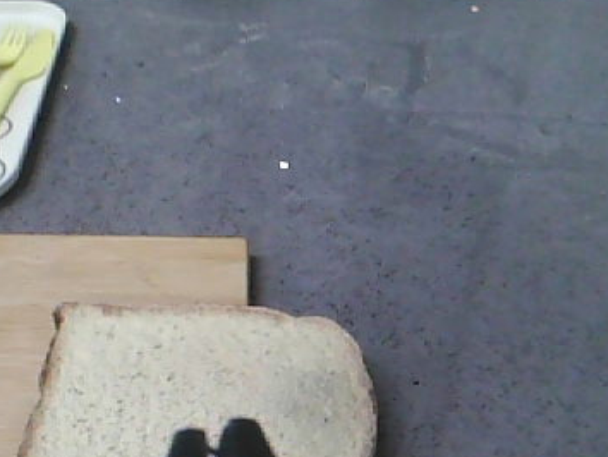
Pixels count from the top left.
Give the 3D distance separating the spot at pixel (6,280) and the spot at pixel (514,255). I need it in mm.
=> Estimated: 266 millimetres.
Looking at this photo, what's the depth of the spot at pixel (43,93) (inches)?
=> The spot at pixel (43,93) sits about 21.8 inches away.
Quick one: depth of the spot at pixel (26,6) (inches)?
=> The spot at pixel (26,6) sits about 25.7 inches away.
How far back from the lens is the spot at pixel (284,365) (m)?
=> Around 0.353 metres.
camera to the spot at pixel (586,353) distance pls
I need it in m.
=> Estimated at 0.415 metres.
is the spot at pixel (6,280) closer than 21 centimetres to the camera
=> no
